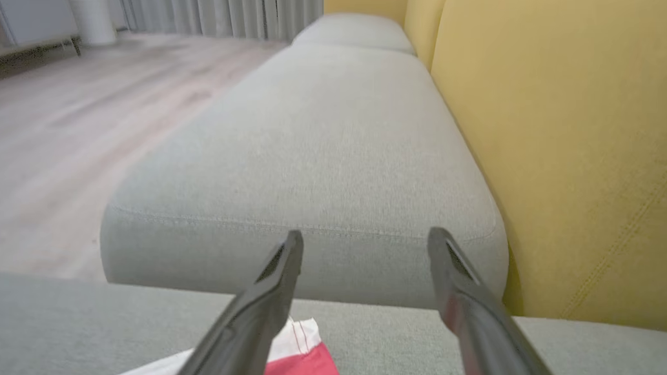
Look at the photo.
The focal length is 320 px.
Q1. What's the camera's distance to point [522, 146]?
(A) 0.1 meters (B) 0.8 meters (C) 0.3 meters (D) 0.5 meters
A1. D

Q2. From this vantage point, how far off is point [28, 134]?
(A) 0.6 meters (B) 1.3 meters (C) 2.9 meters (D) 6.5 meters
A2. B

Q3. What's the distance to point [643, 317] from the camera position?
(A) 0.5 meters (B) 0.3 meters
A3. B

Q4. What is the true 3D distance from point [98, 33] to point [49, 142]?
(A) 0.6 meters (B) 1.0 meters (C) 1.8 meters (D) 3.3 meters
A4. C

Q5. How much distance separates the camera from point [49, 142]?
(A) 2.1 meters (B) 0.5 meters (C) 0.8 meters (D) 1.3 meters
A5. D

